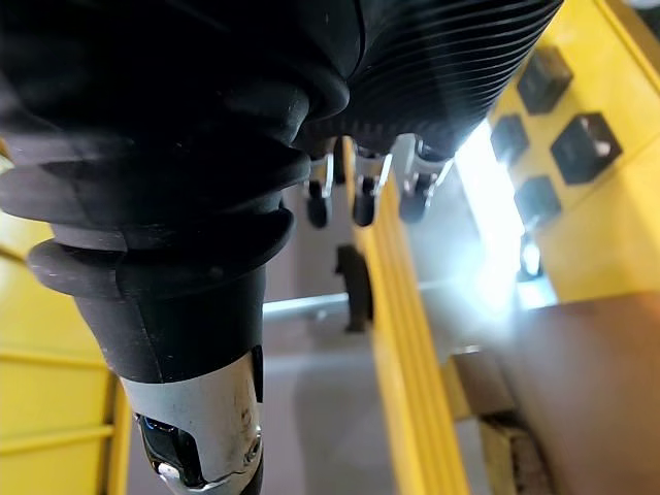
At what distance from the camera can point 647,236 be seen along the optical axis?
51.6 cm

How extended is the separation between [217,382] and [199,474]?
3.0 cm

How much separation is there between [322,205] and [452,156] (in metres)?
0.083

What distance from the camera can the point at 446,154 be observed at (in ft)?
0.406

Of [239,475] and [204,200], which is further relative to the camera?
[239,475]

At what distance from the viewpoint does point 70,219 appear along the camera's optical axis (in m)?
0.052

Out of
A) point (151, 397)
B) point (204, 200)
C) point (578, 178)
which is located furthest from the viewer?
point (578, 178)

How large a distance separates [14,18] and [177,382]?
0.233ft

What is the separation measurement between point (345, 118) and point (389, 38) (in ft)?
0.102

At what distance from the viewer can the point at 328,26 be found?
5.4 cm

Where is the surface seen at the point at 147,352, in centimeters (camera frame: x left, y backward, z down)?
(3.8, -6.8, 2.0)

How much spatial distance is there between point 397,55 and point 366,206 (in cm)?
13.7

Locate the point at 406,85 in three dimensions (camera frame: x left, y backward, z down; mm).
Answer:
(-23, -83, -47)

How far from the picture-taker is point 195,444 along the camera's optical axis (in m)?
0.083

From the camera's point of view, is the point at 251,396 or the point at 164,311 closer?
the point at 164,311

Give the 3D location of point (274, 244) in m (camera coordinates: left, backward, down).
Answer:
(0.010, -0.067, -0.003)

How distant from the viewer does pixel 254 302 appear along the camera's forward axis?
0.247 feet

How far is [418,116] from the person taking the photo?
0.095 m

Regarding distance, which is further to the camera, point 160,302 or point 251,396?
point 251,396

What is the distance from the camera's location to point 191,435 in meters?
0.082

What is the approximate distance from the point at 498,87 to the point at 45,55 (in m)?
0.099

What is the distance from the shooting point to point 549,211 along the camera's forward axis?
28.80 inches

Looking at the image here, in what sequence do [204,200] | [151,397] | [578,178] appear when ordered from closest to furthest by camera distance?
[204,200] → [151,397] → [578,178]
